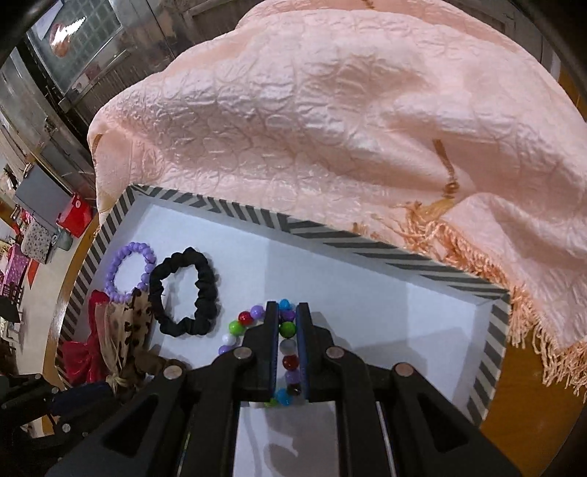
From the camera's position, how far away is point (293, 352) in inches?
4.94

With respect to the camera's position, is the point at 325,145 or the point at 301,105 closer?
the point at 301,105

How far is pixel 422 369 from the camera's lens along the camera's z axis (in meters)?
0.104

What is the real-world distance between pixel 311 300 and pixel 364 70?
15.6 cm

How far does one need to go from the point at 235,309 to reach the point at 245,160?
12.7 centimetres

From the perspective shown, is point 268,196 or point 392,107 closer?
point 392,107

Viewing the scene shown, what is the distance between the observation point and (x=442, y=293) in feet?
0.384

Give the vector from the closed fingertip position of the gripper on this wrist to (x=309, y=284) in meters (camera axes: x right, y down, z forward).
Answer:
(0.016, -0.015, 0.014)

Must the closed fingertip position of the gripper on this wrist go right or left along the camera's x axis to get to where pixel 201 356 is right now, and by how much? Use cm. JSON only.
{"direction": "left", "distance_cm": 5.8}

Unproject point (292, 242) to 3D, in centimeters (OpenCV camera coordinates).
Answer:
(0.6, -0.6, 15.1)

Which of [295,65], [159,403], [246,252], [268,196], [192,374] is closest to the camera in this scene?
[159,403]

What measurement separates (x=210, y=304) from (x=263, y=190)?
0.107 m

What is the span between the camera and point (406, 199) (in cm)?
15.4

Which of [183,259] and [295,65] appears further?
[183,259]

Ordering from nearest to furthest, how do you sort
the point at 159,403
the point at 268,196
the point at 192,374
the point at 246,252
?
the point at 159,403
the point at 192,374
the point at 246,252
the point at 268,196

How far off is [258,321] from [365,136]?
0.137 meters

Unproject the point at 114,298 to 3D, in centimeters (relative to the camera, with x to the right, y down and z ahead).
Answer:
(-16.3, 4.6, 16.8)

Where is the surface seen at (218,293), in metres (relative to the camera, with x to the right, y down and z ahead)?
(-0.047, 0.031, 0.155)

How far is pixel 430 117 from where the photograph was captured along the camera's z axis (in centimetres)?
10.3

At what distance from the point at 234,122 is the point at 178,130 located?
0.067 metres

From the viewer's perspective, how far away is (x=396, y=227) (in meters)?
0.152

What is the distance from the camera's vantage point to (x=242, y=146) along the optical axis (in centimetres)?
16.9

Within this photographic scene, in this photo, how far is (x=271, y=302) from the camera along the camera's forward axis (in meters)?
0.118

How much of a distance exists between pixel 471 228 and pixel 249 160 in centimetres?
19.2

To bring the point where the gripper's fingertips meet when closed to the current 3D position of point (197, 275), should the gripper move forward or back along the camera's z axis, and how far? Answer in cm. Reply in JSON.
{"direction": "forward", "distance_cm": 2.6}

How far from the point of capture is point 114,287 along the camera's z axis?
0.177m

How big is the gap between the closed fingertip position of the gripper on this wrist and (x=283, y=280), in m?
0.026
